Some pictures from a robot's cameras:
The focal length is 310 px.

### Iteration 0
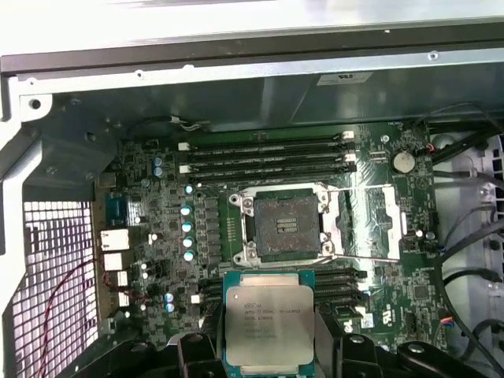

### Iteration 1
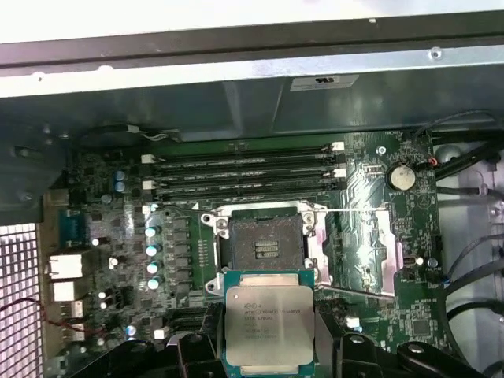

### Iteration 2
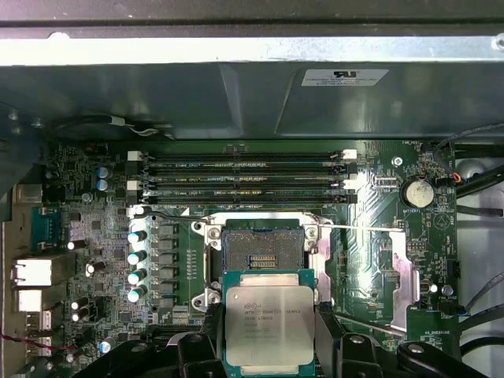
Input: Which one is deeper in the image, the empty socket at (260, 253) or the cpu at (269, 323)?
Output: The empty socket
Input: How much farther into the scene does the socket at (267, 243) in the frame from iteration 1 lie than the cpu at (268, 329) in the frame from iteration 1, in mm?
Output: Around 102 mm
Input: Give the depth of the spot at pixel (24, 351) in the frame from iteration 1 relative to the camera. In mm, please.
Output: Around 200 mm
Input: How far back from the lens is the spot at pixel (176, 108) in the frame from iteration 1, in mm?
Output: Around 181 mm
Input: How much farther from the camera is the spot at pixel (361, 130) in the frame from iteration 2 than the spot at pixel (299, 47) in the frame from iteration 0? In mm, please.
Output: 67 mm
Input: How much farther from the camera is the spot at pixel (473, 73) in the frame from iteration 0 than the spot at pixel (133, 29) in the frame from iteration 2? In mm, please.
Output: 110 mm
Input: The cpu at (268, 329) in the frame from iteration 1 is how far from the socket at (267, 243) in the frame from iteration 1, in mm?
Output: Around 105 mm
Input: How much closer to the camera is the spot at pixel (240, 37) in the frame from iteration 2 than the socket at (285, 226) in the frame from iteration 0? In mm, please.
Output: 208 mm
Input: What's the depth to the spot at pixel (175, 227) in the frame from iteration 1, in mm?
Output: Around 250 mm
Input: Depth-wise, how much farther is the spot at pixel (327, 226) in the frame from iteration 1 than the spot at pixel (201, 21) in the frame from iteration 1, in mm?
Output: Around 148 mm
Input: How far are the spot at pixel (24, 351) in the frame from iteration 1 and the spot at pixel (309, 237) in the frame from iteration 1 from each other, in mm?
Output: Around 210 mm
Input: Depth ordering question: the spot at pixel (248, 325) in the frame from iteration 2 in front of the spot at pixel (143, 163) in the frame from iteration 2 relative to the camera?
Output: Yes
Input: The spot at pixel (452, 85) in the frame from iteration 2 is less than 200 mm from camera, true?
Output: Yes
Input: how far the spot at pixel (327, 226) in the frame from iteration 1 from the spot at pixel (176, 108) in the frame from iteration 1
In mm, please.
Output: Around 150 mm
